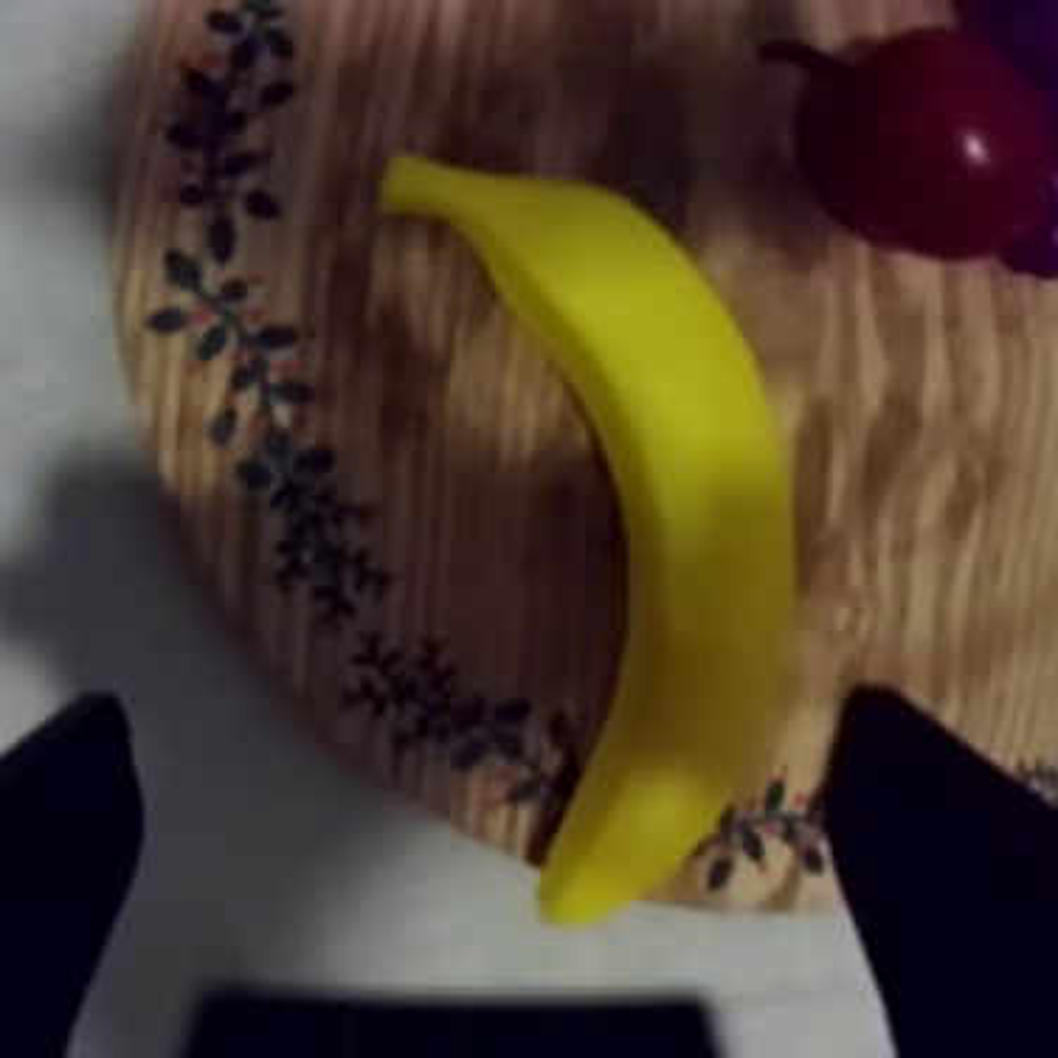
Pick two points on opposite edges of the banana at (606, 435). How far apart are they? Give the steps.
Actual size ~ 12.3 cm
Edge pixels: (550, 182), (697, 838)
Size in the image = sqrt((697 - 550)**2 + (838 - 182)**2) = 672 px
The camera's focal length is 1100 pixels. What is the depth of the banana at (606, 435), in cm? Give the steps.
Depth = focal length * actual size / size in the image = 1100 * 12.3 / 672 = 20.1 cm
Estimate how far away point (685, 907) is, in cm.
23.6
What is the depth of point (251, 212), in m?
0.195
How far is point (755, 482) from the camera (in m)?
0.187
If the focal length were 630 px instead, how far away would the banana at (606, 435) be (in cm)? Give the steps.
Depth = focal length * actual size / size in the image = 630 * 12.3 / 672 = 11.5 cm
